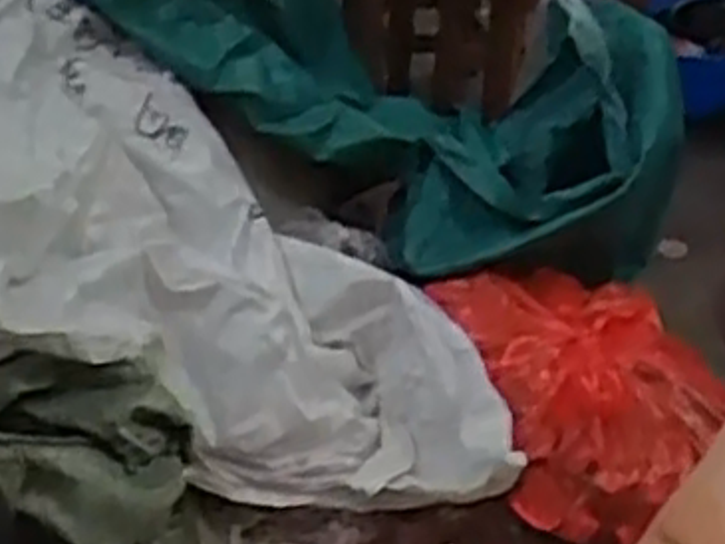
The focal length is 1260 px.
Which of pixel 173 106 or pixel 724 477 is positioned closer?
pixel 724 477

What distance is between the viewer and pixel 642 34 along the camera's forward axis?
146.6 cm

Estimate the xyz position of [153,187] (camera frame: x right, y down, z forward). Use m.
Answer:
(-0.199, -0.081, 1.196)

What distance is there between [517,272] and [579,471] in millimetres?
273

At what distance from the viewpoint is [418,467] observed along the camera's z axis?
1.11 metres

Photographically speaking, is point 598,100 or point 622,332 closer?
point 622,332

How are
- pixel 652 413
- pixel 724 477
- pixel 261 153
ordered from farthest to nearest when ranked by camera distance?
1. pixel 261 153
2. pixel 652 413
3. pixel 724 477

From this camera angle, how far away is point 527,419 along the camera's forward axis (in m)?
1.16

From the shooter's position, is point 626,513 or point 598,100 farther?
point 598,100

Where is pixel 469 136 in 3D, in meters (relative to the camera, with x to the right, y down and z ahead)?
(0.122, -0.155, 1.435)

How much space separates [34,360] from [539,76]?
85.4 cm

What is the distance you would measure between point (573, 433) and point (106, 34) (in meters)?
0.63

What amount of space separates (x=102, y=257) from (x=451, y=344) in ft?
1.10

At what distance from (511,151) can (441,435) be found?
0.48m

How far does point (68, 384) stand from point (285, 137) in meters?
0.54

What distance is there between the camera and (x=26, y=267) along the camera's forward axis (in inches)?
38.36

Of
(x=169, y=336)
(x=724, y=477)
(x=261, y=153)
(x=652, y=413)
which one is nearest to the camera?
(x=724, y=477)

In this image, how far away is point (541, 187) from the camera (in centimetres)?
145.9

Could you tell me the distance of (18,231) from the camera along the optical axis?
3.256 ft

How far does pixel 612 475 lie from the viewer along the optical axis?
1.14 meters

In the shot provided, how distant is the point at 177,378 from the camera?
1060 millimetres

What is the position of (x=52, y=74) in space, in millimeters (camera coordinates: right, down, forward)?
(-300, -191, 1203)

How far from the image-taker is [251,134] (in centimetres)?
137.7
